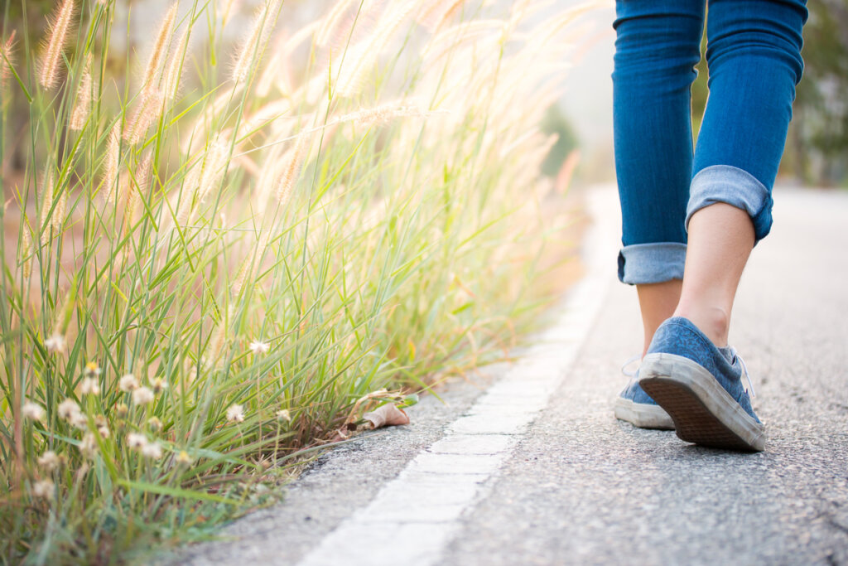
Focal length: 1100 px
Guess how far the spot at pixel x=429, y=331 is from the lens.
190.7 cm from the camera.
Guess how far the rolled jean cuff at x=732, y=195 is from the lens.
133.0 cm from the camera.
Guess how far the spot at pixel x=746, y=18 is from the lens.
137.9 cm from the camera.
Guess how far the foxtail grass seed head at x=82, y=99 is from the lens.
130.8 cm from the camera.
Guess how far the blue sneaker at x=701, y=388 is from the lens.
128.8 cm from the camera.
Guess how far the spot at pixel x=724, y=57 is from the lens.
140.7 cm from the camera.
